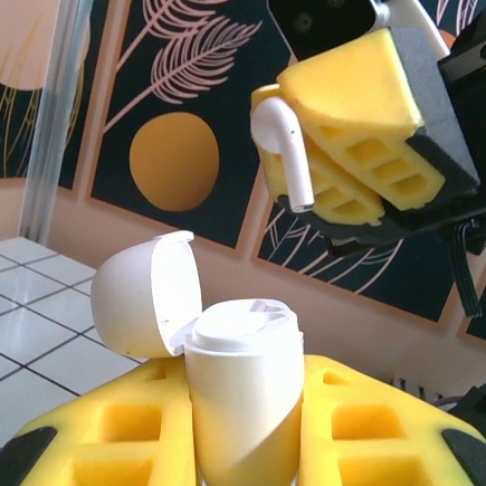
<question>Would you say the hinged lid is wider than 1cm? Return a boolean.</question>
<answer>True</answer>
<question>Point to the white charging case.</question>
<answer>[244, 380]</answer>
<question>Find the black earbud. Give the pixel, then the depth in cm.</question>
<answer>I don't see a black earbud.</answer>
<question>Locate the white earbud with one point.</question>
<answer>[284, 156]</answer>
